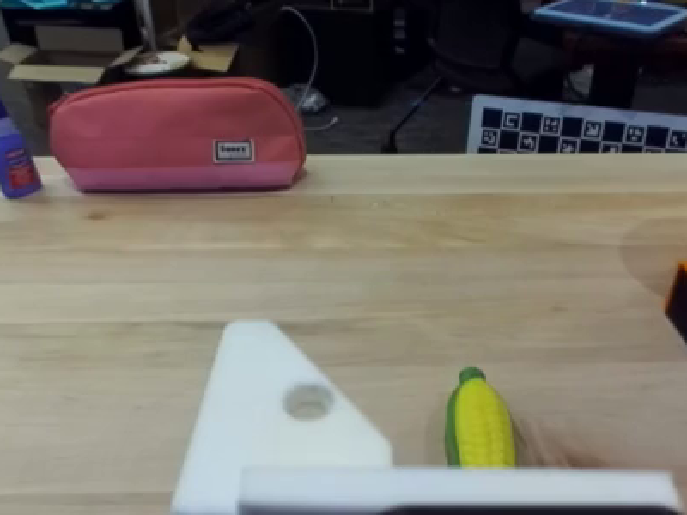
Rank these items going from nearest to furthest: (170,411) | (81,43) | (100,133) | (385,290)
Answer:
(170,411), (385,290), (100,133), (81,43)

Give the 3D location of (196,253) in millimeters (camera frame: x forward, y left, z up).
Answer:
(526, 121, 4)

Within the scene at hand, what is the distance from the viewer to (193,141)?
589 millimetres

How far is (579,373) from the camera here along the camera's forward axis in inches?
15.59

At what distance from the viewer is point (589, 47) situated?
142.8 centimetres

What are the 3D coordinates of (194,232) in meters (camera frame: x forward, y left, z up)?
(0.555, 0.129, 0.022)

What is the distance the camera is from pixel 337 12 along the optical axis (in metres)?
3.096

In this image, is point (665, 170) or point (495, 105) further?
point (495, 105)

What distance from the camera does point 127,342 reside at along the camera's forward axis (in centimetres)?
43.8

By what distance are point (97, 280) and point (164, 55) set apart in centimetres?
301.4

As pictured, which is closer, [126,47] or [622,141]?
[622,141]

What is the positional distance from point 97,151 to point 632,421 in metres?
0.505

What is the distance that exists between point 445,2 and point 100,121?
6.311 feet

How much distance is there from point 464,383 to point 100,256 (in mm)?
328

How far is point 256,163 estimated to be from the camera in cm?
60.0

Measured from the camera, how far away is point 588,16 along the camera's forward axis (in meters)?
1.407

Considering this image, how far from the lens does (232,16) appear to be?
325.1 centimetres
